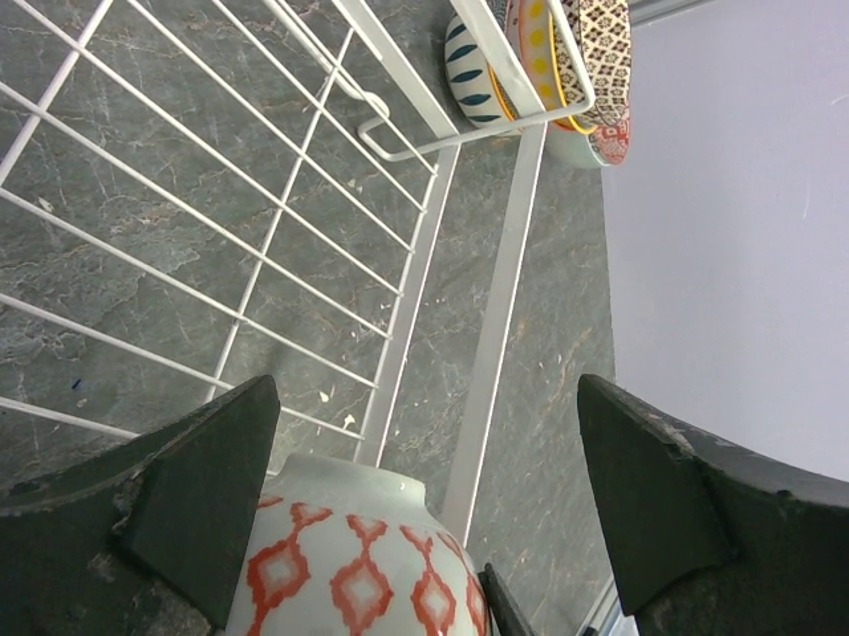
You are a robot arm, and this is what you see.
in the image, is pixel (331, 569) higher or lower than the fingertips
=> lower
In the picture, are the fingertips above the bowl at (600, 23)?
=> no
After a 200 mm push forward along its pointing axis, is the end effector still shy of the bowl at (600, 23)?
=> yes
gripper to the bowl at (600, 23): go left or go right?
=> right
